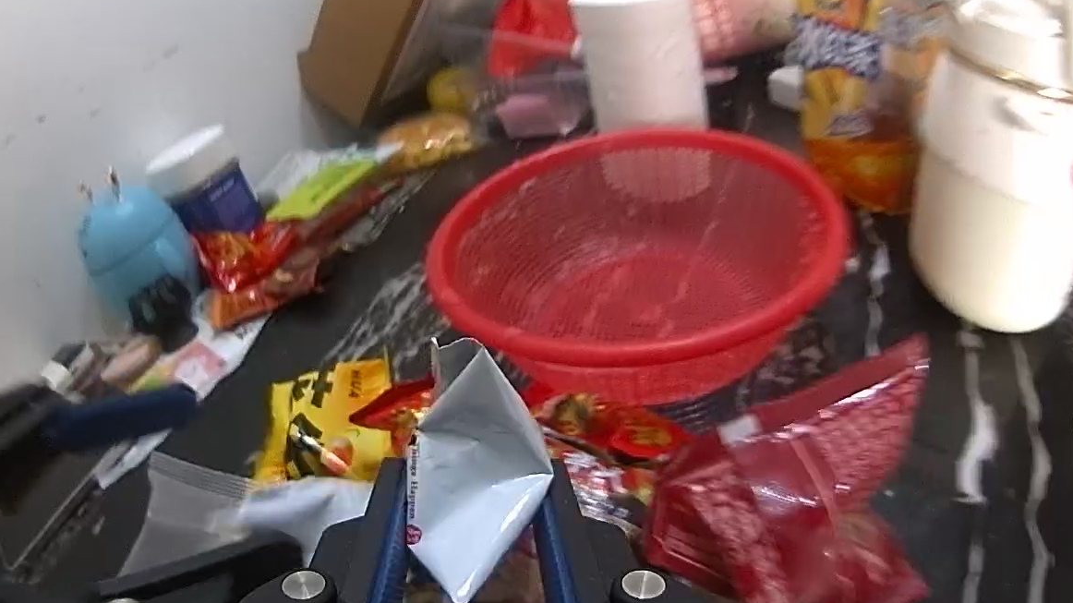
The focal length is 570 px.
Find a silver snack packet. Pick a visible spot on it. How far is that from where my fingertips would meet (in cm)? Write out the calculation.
Where the fingertips would meet: pixel (477, 483), depth: about 12.9 cm
Silver snack packet: pixel (476, 491), depth: about 10.4 cm
Ahead = object depth - fingertip depth = 10.4 - 12.9 = -2.5 cm
Right of the fingertips: about 0.0 cm
Down from the fingertips: about -0.6 cm
Total distance = sqrt(ahead^2 + right^2 + down^2) = sqrt((-2.5)^2 + 0.0^2 + (-0.6)^2) = 2.6 cm
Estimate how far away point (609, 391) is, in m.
0.190
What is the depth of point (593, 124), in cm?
45.7
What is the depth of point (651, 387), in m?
0.184
